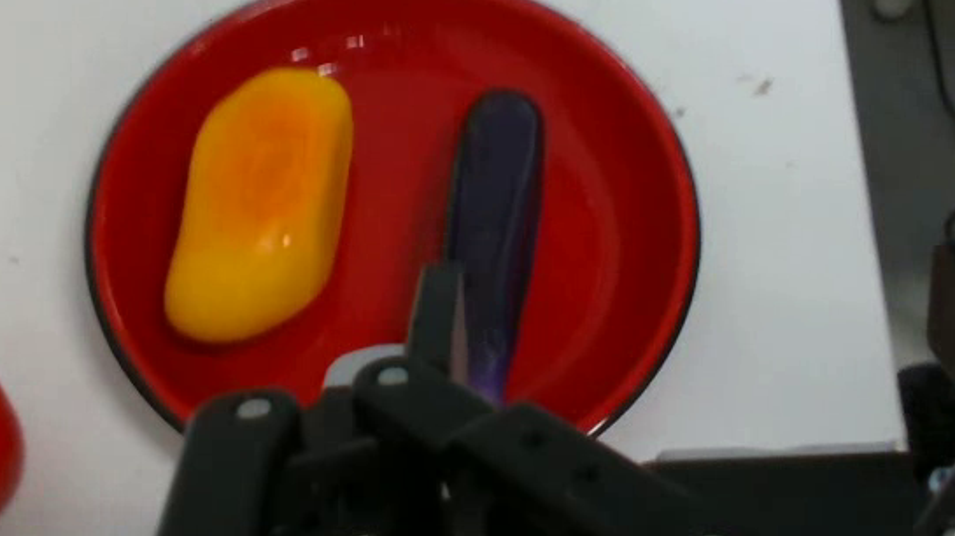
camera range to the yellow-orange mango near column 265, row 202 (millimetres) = 404
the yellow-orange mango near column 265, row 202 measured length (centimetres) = 11.7
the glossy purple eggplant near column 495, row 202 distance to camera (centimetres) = 41.8
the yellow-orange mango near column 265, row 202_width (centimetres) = 6.0
